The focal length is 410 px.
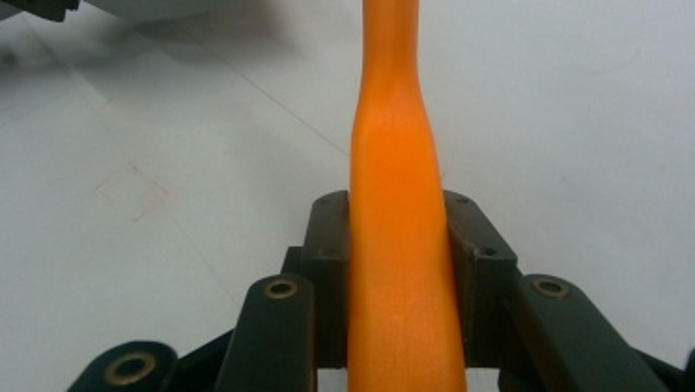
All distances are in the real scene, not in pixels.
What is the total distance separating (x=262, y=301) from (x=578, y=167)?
18.5 cm

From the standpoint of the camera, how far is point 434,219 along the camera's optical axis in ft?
0.295

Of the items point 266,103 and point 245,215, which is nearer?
point 245,215

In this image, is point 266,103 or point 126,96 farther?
point 126,96

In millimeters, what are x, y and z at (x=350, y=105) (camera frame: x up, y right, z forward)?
(55, 2, 248)

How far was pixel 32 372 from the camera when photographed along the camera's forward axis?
0.176 m

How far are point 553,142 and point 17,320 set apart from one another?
0.909ft

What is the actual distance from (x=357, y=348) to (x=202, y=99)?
23.9 cm

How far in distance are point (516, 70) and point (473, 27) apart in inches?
2.10

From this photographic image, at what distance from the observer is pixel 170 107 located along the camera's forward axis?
0.273m

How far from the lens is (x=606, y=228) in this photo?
0.176 meters

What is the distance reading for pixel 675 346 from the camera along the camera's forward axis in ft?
0.475

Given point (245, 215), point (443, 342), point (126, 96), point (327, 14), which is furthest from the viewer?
point (327, 14)

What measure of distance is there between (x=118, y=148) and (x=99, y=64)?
0.108 metres

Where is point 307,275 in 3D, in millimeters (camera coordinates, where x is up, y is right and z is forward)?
(-15, -8, 77)

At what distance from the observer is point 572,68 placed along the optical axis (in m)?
0.240

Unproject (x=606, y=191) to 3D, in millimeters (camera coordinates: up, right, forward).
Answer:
(2, 121, 187)

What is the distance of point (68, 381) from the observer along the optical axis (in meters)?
0.171

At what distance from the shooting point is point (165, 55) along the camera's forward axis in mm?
312

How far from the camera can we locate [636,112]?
21.2 centimetres

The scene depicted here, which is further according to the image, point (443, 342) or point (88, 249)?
point (88, 249)

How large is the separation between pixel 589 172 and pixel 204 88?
24.0 cm

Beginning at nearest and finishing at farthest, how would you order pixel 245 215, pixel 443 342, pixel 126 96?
pixel 443 342, pixel 245 215, pixel 126 96
